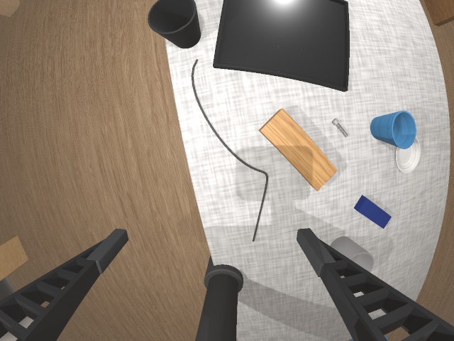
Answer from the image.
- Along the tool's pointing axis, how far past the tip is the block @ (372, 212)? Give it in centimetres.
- About 22.6 centimetres
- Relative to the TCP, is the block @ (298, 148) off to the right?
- Yes
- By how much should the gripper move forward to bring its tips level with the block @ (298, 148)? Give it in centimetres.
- About 22.3 centimetres
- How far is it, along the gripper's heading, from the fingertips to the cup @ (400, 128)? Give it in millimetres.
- About 199 millimetres
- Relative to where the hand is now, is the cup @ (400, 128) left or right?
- Right
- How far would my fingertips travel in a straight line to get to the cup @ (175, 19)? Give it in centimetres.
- About 37.3 centimetres
